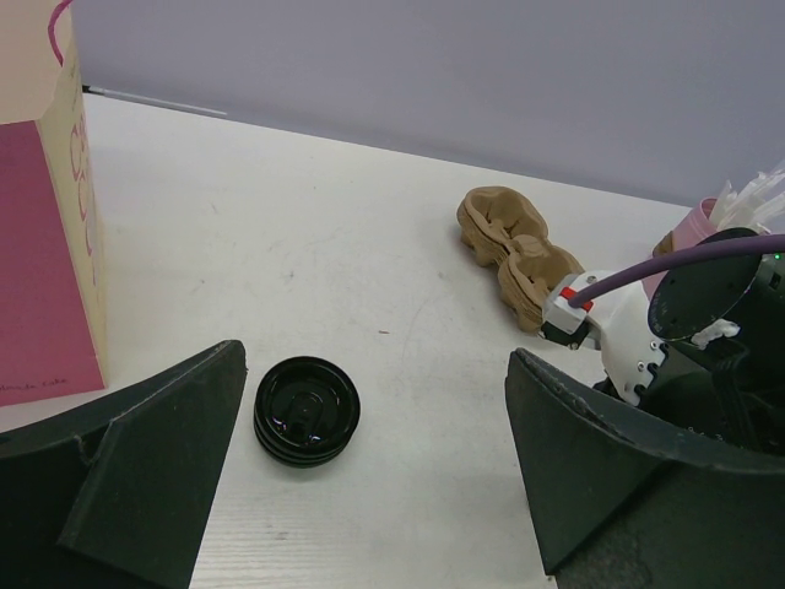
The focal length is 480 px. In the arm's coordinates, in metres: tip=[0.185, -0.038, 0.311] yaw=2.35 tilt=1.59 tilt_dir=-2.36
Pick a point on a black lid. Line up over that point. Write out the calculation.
Black lid: at (307, 410)
Spot straight below the gripper: (276, 564)
Error right in the picture ≈ 0.004 m
Error up in the picture ≈ 0.114 m
Picture right, in the arm's axes = (cos(yaw), sin(yaw)) = (cos(2.35), sin(2.35)) = (-0.703, 0.711)
Picture up, in the arm's axes = (-sin(yaw), cos(yaw)) = (-0.711, -0.703)
Move = error right · picture right + error up · picture up = 0.004 · (-0.703, 0.711) + 0.114 · (-0.711, -0.703) = (-0.084, -0.077) m
Goal = tip + move = (0.185, -0.038) + (-0.084, -0.077) = (0.101, -0.115) m
Length of the move = √((-0.084)² + (-0.077)²) = 0.114 m
Lined up before moving (within 0.02 m)? 0.114 ≥ 0.02, so no
